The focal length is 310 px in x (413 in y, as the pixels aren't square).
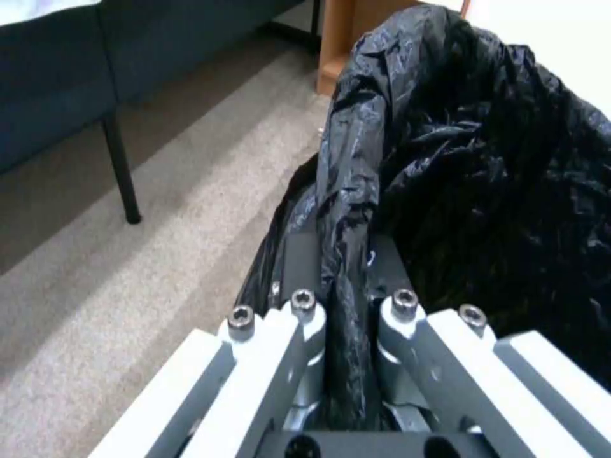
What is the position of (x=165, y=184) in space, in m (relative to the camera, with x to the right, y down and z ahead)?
(-0.327, -0.074, 0.718)

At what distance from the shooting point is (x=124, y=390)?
0.443 meters

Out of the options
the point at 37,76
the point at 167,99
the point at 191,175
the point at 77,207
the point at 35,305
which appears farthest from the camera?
the point at 167,99

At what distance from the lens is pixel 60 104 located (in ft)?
1.390

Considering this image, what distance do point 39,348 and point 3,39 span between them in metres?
0.324

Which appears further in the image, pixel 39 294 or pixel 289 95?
pixel 289 95

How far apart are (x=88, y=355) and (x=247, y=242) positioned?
0.298 meters

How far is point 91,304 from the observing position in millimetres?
516

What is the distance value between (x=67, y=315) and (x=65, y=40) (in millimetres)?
315

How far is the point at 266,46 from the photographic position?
1.295 m

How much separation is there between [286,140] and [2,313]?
0.651 meters

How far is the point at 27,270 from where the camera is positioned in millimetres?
537

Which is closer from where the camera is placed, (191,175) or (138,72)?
(138,72)

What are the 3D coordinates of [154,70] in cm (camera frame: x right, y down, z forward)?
(-27.3, -21.2, 55.6)

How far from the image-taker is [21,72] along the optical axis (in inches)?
14.59

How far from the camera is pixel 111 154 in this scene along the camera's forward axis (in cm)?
56.3

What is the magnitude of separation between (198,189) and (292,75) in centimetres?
59.0

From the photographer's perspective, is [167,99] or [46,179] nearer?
[46,179]

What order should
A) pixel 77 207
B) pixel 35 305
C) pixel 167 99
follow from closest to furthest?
pixel 35 305 → pixel 77 207 → pixel 167 99

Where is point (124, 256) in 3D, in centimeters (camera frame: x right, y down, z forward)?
(-34.4, 4.1, 58.4)

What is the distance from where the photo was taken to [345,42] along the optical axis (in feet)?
3.807

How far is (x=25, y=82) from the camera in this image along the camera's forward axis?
378 millimetres

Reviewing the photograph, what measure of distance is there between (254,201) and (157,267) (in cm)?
23.5
